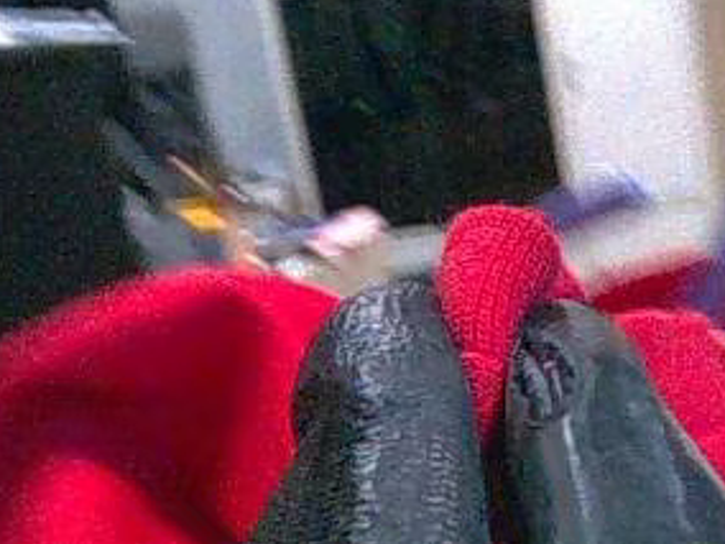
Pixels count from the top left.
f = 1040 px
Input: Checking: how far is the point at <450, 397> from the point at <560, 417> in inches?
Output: 0.3 inches.
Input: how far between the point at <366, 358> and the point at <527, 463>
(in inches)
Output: 0.5 inches.
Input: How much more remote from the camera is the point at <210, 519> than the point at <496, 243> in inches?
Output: 2.4 inches.
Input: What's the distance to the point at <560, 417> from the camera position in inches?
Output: 2.8 inches.
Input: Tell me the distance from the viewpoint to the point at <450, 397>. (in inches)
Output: 2.8 inches.
